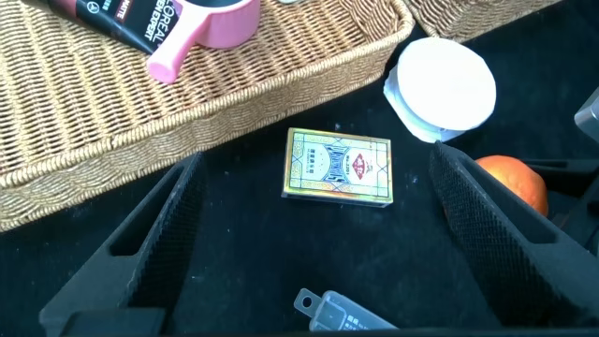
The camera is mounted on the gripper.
Quick one: depth of the flat beige box at 339,167? Roughly is fine.
Answer: 27cm
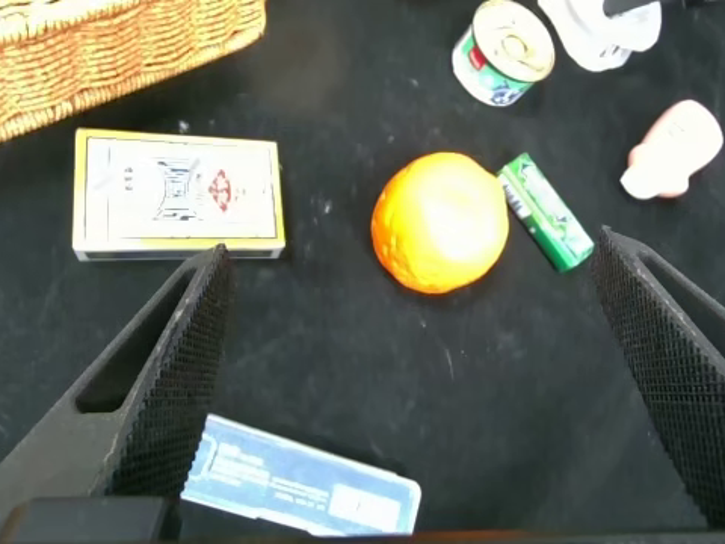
Quick one: depth of the spot at pixel 305,327? Roughly is fine.
Answer: 26cm
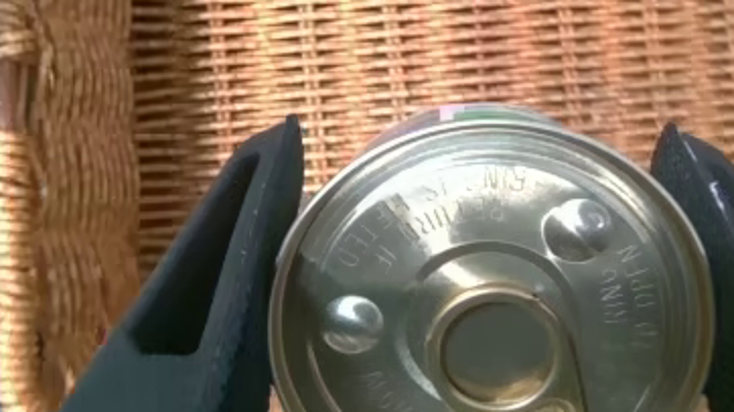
Quick one: depth of the small tin at 491,348? Roughly is fine.
Answer: 9cm
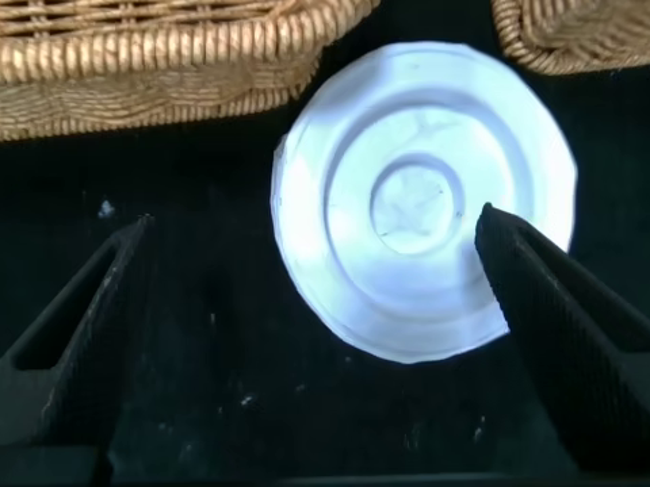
Quick one: depth of the tub at 424,203? Roughly is fine.
Answer: 14cm
